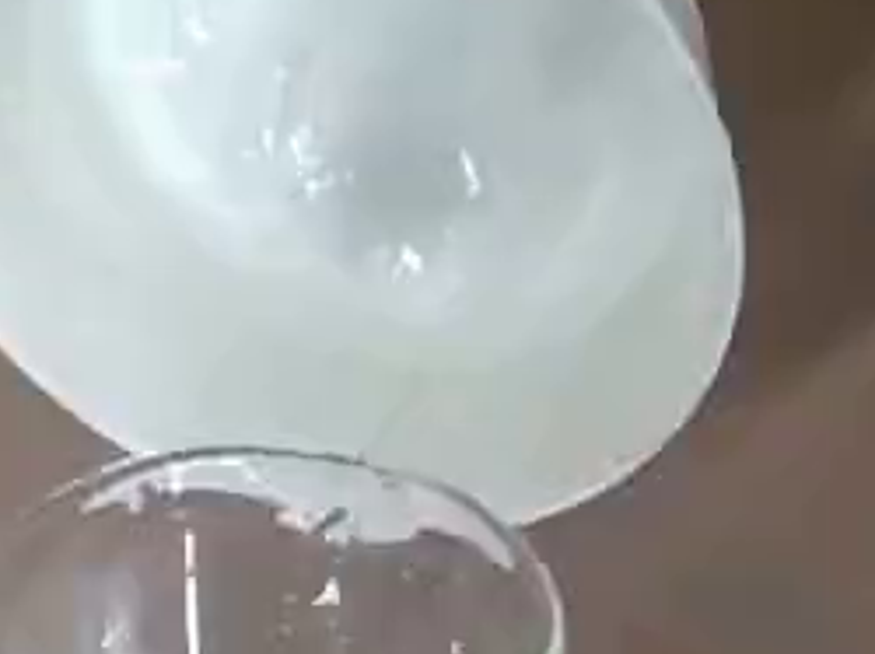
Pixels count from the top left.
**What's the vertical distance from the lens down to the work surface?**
17.2 cm

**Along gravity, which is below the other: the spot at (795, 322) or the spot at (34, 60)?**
the spot at (795, 322)

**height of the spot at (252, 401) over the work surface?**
3.1 cm

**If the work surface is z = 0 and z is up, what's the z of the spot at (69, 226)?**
2.7 cm

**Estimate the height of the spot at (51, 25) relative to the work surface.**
1.7 cm

